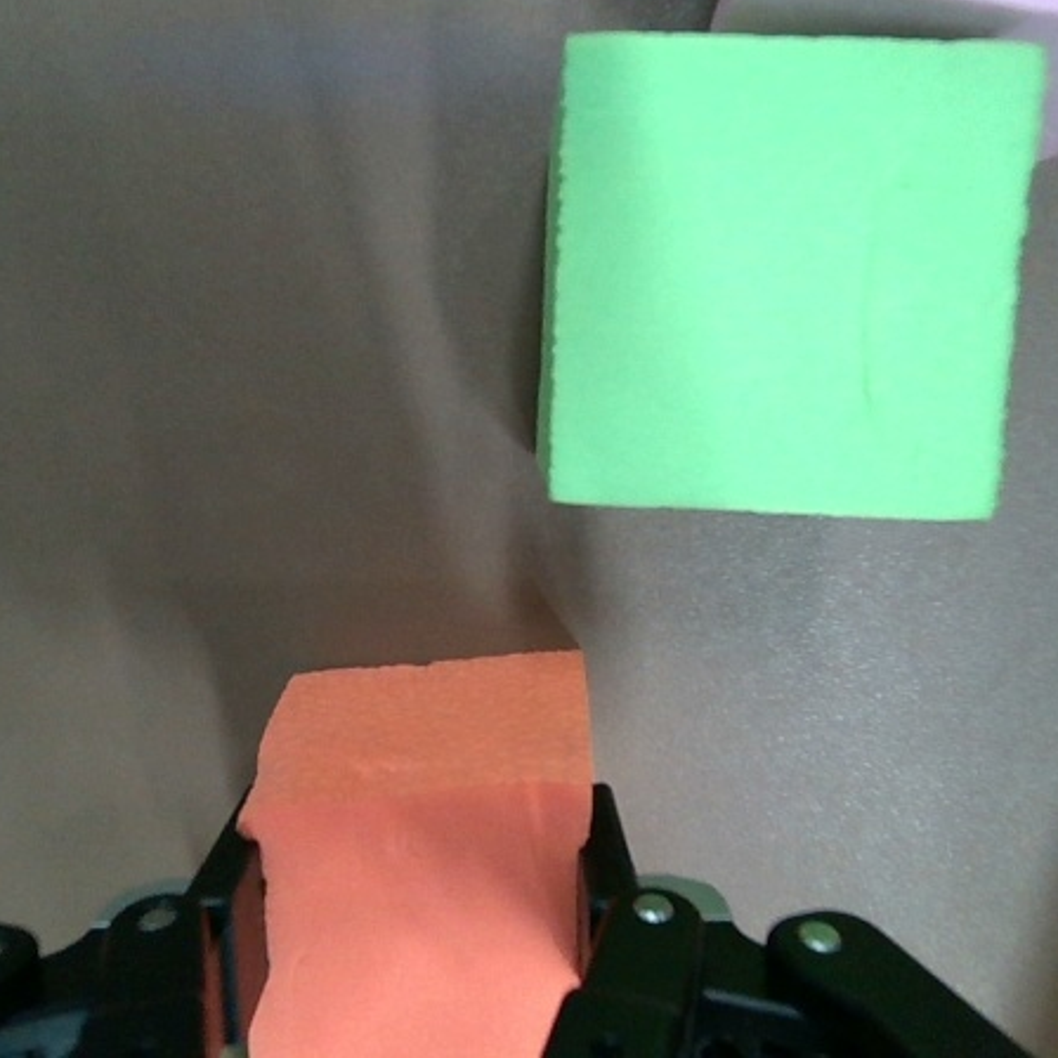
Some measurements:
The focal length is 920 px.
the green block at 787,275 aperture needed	0.060 m
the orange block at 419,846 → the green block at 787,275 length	0.093 m
